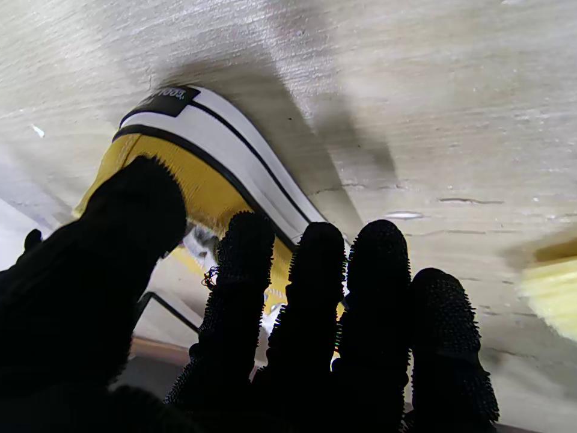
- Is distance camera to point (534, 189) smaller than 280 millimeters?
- Yes.
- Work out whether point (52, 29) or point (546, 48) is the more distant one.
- Point (52, 29) is further away.
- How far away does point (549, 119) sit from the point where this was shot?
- Somewhere near 112 millimeters.
